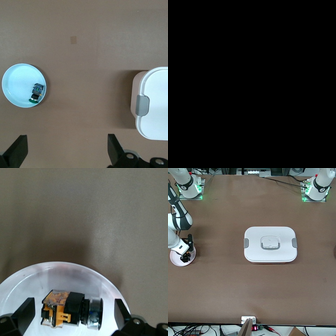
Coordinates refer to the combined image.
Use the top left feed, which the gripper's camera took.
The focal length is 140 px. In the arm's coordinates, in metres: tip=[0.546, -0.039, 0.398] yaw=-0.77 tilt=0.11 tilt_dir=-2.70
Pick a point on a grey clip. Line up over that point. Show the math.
Grey clip: at (142, 105)
Going straight down, the gripper lands at: (78, 81)
Error right in the image ≈ 0.202 m
Error up in the image ≈ -0.052 m
Image right, in the arm's axes = (cos(yaw), sin(yaw)) = (cos(-0.77), sin(-0.77)) = (0.718, -0.696)
Image up, in the arm's axes = (-sin(yaw), cos(yaw)) = (0.696, 0.718)
Move = error right × image right + error up × image up = 0.202 × (0.718, -0.696) + (-0.052) × (0.696, 0.718) = (0.109, -0.178) m
Target = tip + move = (0.546, -0.039) + (0.109, -0.178) = (0.655, -0.217) m
Length of the move = √(0.109² + (-0.178)²) = 0.209 m
Already lined up (within 0.02 m)? 0.209 ≥ 0.02, so no
